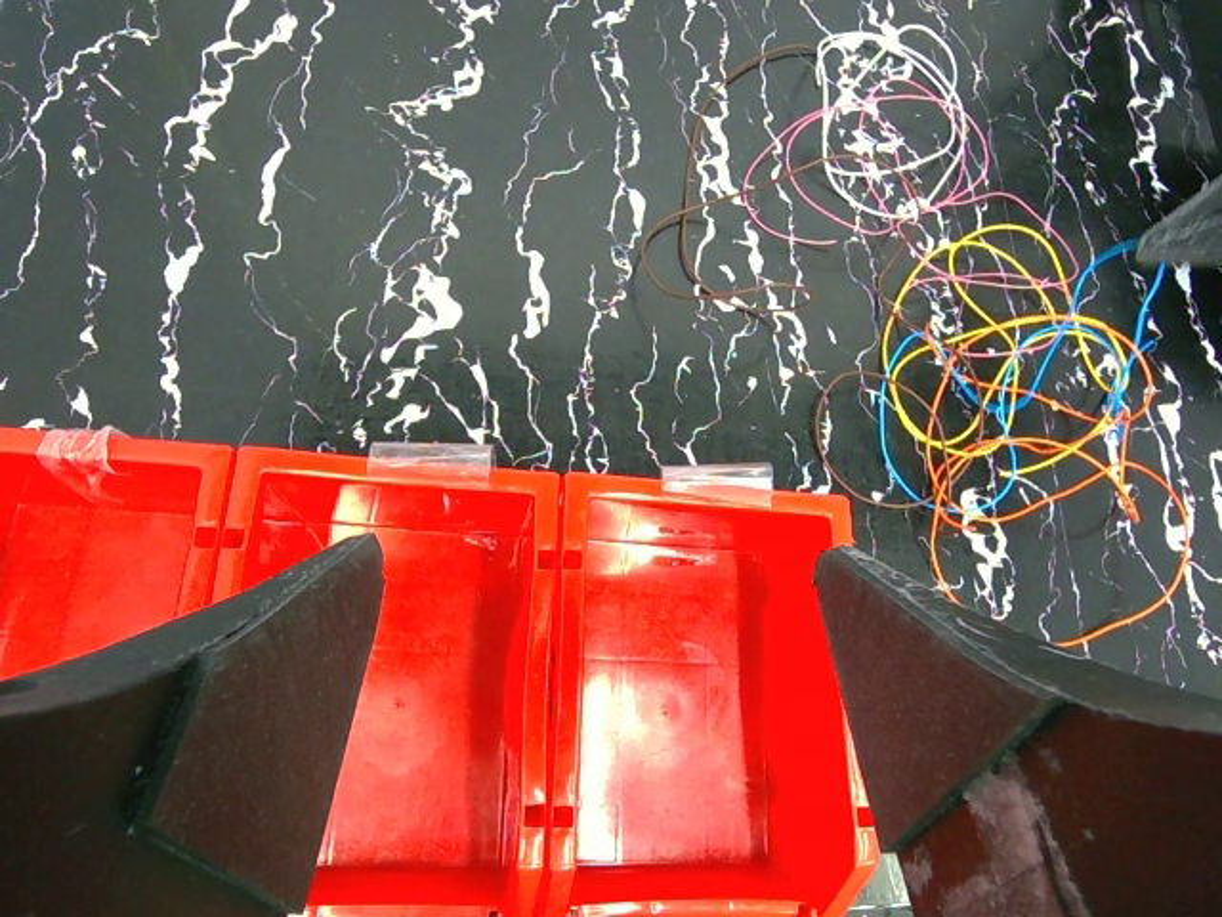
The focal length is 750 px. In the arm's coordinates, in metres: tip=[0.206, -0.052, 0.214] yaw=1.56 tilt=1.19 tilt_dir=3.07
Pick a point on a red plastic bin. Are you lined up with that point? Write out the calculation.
Red plastic bin: at (707, 797)
Where the gripper would land if lowered straight down: (546, 627)
Gap right in the picture ≈ 0.082 m
Gap up in the picture ≈ -0.066 m
Picture right, in the arm's axes = (cos(yaw), sin(yaw)) = (cos(1.56), sin(1.56)) = (0.011, 1.000)
Picture up, in the arm's axes = (-sin(yaw), cos(yaw)) = (-1.000, 0.011)
Move = gap right × picture right + gap up × picture up = 0.082 × (0.011, 1.000) + (-0.066) × (-1.000, 0.011) = (0.067, 0.081) m
Goal = tip + move = (0.206, -0.052) + (0.067, 0.081) = (0.273, 0.029) m
Distance to move = √(0.067² + 0.081²) = 0.105 m
Lined up (within 0.02 m)? 0.105 ≥ 0.02, so no
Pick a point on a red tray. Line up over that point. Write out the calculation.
Red tray: at (104, 564)
Where the gripper would land if lowered straight down: (546, 627)
Gap right in the picture ≈ -0.187 m
Gap up in the picture ≈ 0.027 m
Picture right, in the arm's axes = (cos(yaw), sin(yaw)) = (cos(1.56), sin(1.56)) = (0.011, 1.000)
Picture up, in the arm's axes = (-sin(yaw), cos(yaw)) = (-1.000, 0.011)
Move = gap right × picture right + gap up × picture up = -0.187 × (0.011, 1.000) + 0.027 × (-1.000, 0.011) = (-0.029, -0.187) m
Goal = tip + move = (0.206, -0.052) + (-0.029, -0.187) = (0.177, -0.239) m
Distance to move = √((-0.029)² + (-0.187)²) = 0.189 m
Lined up to begin with (within 0.02 m)? 0.189 ≥ 0.02, so no
